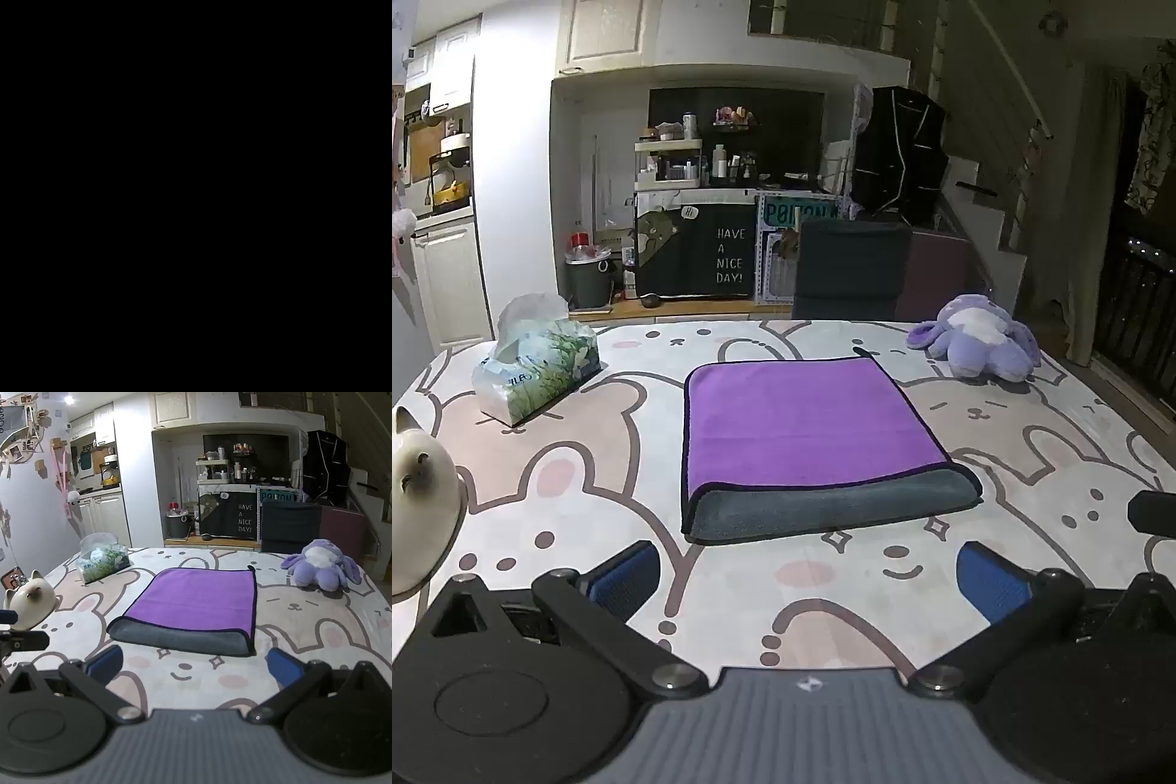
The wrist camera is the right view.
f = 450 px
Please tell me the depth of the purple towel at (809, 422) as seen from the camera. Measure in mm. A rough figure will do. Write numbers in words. five hundred thirty-nine millimetres
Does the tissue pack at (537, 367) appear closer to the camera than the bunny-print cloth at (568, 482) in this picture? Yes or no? no
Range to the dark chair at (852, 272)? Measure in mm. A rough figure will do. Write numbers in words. one thousand four hundred twenty-three millimetres
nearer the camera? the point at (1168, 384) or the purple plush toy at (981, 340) the purple plush toy at (981, 340)
